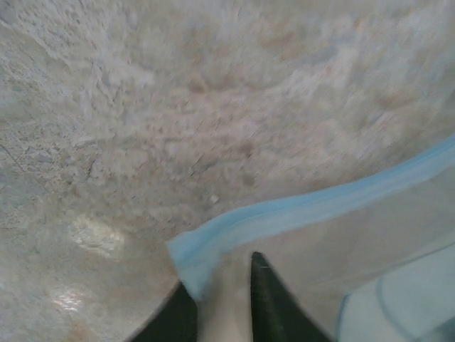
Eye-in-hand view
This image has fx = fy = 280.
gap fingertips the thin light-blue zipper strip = 27 millimetres
